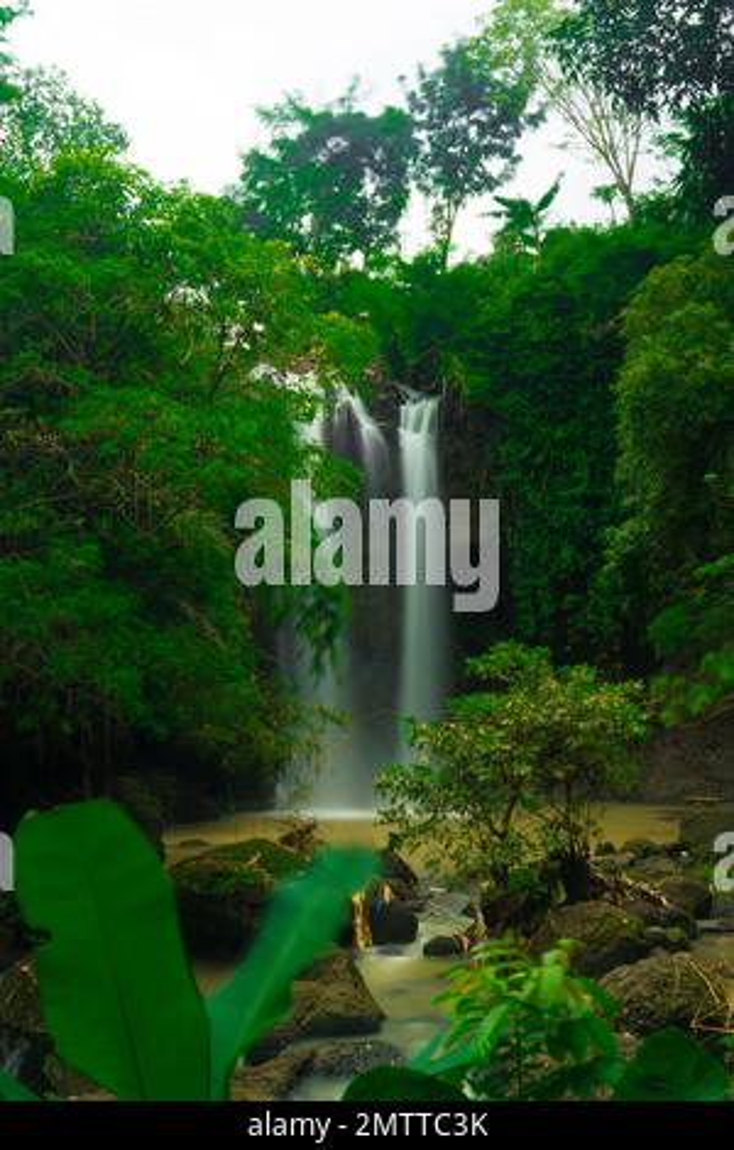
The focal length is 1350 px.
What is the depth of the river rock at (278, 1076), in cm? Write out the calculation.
Opposite edges: (229, 1087), (316, 1057)
Actual span ≈ 41.6 cm
Span in pixels = √((316 - 229)² + (1087 - 1057)²) = 92 px
Distance from the camera = focal length · actual span / span in pixels = 1350 · 41.6 / 92 = 610.4 cm
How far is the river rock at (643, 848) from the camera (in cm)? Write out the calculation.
Opposite edges: (620, 850), (661, 847)
Actual span ≈ 38.0 cm
Span in pixels = √((661 - 620)² + (850 - 847)²) = 41 px
Distance from the camera = focal length · actual span / span in pixels = 1350 · 38.0 / 41 = 1251.2 cm
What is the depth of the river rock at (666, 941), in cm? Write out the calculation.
Opposite edges: (646, 939), (691, 939)
Actual span ≈ 29.1 cm
Span in pixels = 691 - 646 = 45 px
Distance from the camera = focal length · actual span / span in pixels = 1350 · 29.1 / 45 = 873.0 cm
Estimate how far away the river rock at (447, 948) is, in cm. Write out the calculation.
Opposite edges: (423, 948), (465, 946)
Actual span ≈ 28.7 cm
Span in pixels = √((465 - 423)² + (948 - 946)²) = 42 px
Distance from the camera = focal length · actual span / span in pixels = 1350 · 28.7 / 42 = 922.5 cm
